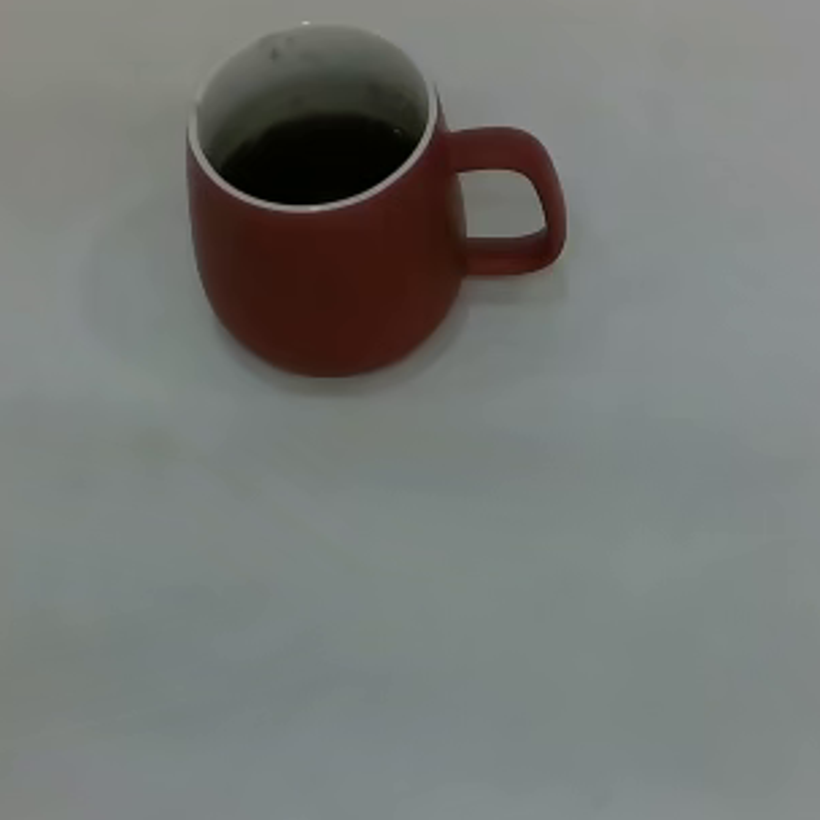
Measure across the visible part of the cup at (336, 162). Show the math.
Physical size ≈ 11.1 cm
Opposite edges: (260, 42), (439, 324)
Size in the image = sqrt((439 - 260)^2 + (324 - 42)^2) = 334 px
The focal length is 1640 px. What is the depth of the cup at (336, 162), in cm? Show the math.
Depth = focal length * physical size / size in the image = 1640 * 11.1 / 334 = 54.5 cm
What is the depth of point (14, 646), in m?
0.53
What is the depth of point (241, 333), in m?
0.57
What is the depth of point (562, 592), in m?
0.53
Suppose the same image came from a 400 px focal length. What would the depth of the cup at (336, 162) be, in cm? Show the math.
Depth = focal length * physical size / size in the image = 400 * 11.1 / 334 = 13.3 cm
